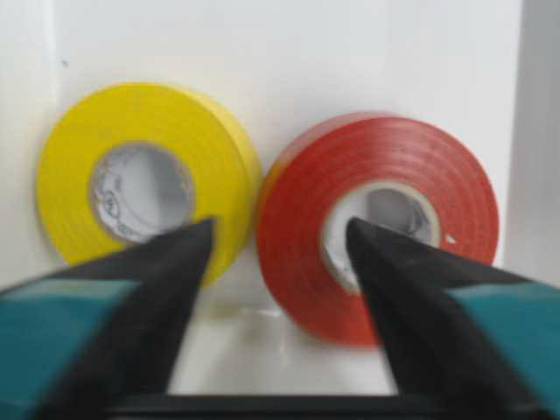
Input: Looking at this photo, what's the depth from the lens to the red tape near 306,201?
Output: Maybe 6.7 inches.
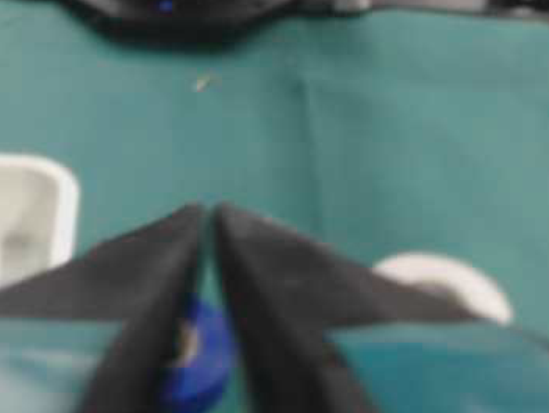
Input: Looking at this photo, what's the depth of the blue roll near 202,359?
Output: Maybe 18.7 inches.
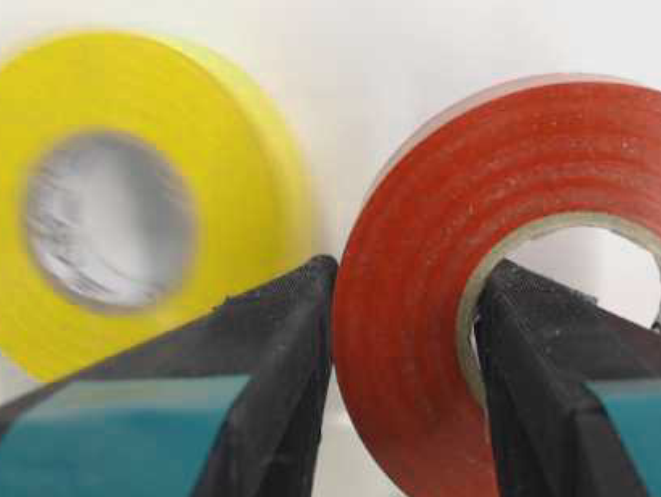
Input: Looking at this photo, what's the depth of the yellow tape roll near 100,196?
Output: Maybe 8.7 inches.
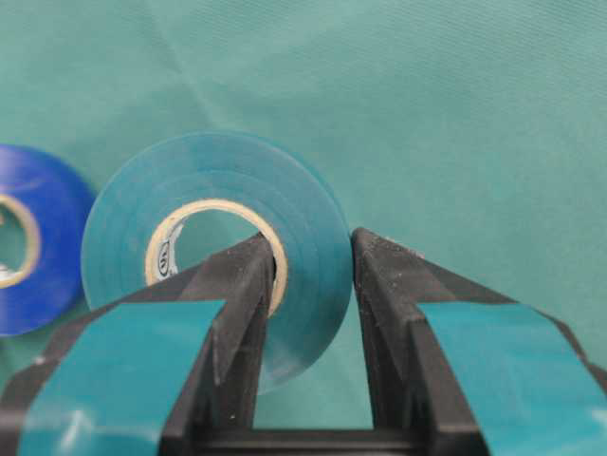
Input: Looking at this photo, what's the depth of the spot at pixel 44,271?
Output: Maybe 9.0 inches.
